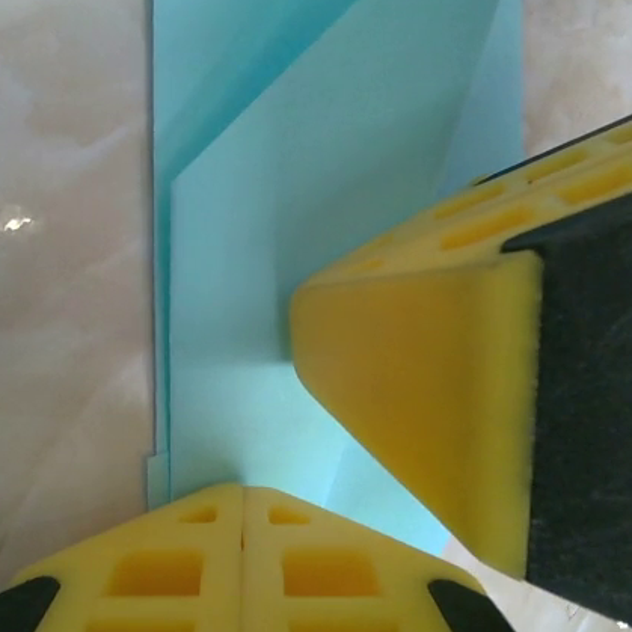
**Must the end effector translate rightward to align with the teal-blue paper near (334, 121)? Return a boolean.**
true

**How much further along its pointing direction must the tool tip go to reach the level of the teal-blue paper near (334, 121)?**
The forward distance from the fingertips along the approach axis to the teal-blue paper near (334, 121) is 1.3 inches.

